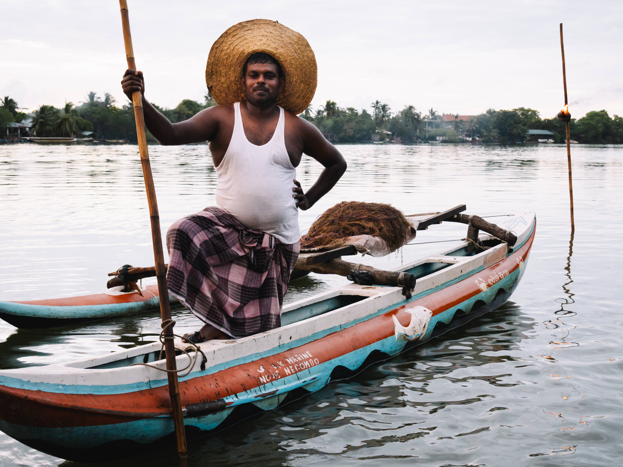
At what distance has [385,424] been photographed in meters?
4.23

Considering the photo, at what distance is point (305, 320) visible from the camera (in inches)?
177

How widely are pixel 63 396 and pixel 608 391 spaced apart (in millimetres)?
3994

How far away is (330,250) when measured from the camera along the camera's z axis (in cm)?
635

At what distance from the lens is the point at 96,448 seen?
3.36m

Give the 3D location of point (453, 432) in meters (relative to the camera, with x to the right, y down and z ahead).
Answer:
(0.98, 1.38, 4.12)

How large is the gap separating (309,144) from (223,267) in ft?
3.48

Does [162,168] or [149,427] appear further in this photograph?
[162,168]

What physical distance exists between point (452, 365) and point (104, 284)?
16.2ft

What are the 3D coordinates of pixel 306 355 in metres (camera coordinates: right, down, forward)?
(-0.03, 0.90, 4.44)

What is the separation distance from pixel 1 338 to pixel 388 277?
12.6 ft

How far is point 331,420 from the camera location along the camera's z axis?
4.28 m

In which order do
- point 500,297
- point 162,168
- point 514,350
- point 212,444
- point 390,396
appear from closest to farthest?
point 212,444 → point 390,396 → point 514,350 → point 500,297 → point 162,168

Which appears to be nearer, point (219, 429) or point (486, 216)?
point (219, 429)

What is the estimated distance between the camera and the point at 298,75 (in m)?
4.22

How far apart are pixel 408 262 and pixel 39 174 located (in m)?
21.1

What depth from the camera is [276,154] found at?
396 centimetres

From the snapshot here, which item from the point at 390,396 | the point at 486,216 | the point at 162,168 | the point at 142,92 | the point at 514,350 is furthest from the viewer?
the point at 162,168

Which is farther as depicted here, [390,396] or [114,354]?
[390,396]

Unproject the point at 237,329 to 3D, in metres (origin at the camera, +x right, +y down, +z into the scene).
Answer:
(-0.50, 0.65, 4.10)

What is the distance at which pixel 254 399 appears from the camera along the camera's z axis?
4.01m

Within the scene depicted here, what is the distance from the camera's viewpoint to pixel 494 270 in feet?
22.7

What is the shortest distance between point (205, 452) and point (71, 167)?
30364 millimetres
